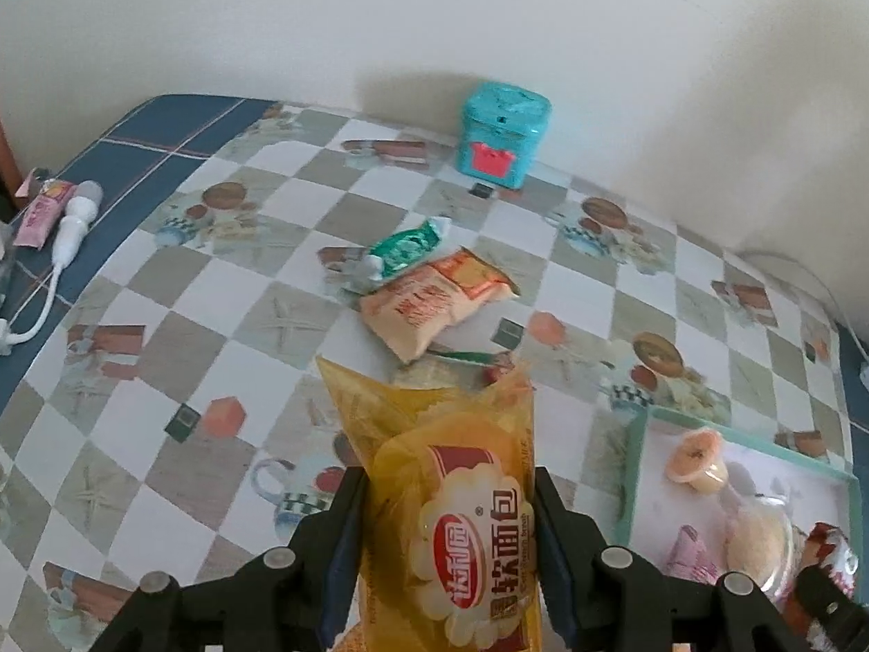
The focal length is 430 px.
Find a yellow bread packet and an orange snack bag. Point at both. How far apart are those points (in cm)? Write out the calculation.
Yellow bread packet: pixel (445, 517), depth ≈ 8.2 cm
Orange snack bag: pixel (438, 302), depth ≈ 27.6 cm
Difference in the image plane ≈ 7.4 cm
Depth difference = 27.6 − 8.2 = 19.4 cm
Straight-line distance = √(difference in the image plane² + depth difference²) = √(7.4² + 19.4²) = 20.8 cm
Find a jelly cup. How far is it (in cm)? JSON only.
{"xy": [697, 462], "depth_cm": 24.7}
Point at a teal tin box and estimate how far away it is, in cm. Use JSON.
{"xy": [504, 133], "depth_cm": 34.0}
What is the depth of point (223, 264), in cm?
31.3
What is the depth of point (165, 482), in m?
0.225
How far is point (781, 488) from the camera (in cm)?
27.6
